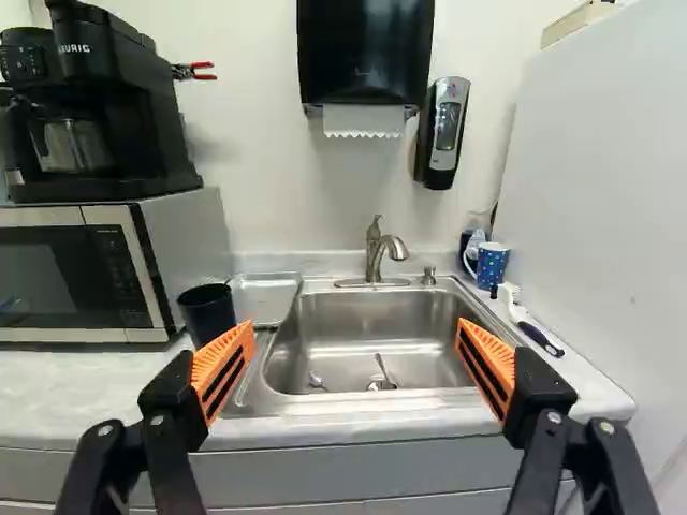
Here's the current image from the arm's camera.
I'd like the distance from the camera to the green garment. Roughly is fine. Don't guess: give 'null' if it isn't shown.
null
What's nearer the camera in this picture, the steel sink @ column 369, row 336 or the spot at column 599, row 85? Don't guess: give 'null' if it isn't shown.
That would be the spot at column 599, row 85.
Where in the image do you see the brush, and how far from the camera (in cm)? Don't guess: give 'null' if it isn't shown.
column 527, row 323, 62 cm
Give a pixel on the faucet, and its distance along the optical axis in cm. Don't guess: give 'null' if it isn't shown.
column 377, row 255, 80 cm
Locate a shallow metal tray with one point. Don't guess: give 'null' if it isn't shown.
column 281, row 284
